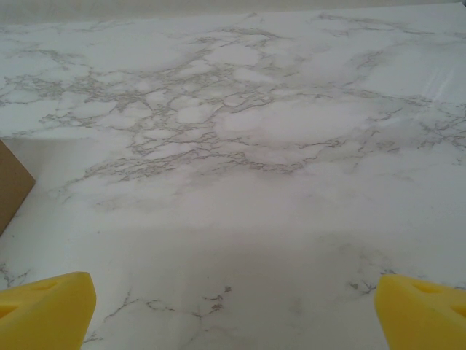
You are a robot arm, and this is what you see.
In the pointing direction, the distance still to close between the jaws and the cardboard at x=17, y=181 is four inches.
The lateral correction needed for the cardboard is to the left.
